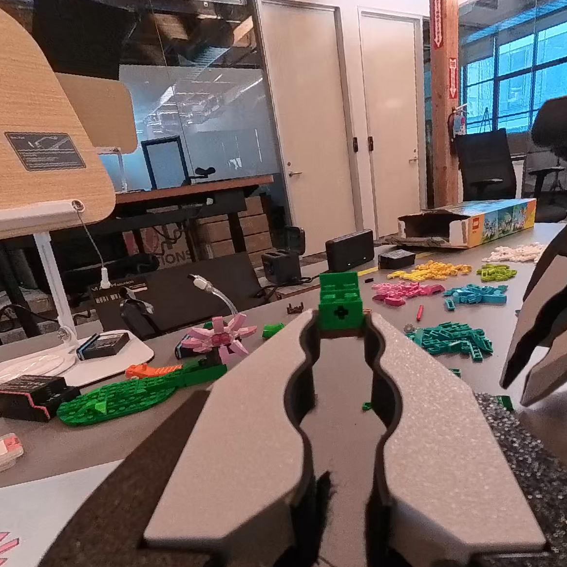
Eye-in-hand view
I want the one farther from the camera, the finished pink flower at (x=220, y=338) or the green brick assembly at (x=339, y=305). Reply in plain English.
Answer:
The farther one is the finished pink flower.
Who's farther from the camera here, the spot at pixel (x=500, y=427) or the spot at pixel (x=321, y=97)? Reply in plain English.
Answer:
The spot at pixel (x=321, y=97) is more distant.
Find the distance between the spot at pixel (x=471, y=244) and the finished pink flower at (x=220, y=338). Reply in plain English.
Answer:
Estimated: 60.8 cm.
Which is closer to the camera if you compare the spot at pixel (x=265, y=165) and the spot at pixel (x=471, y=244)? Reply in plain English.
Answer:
The spot at pixel (x=471, y=244), it seems.
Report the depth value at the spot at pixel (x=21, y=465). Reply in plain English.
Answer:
Approximately 29.6 cm.
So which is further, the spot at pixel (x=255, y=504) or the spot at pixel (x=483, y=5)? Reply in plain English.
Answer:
Looks like the spot at pixel (x=483, y=5).
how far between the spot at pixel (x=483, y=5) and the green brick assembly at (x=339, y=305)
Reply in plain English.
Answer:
Best guess: 635.7 cm.
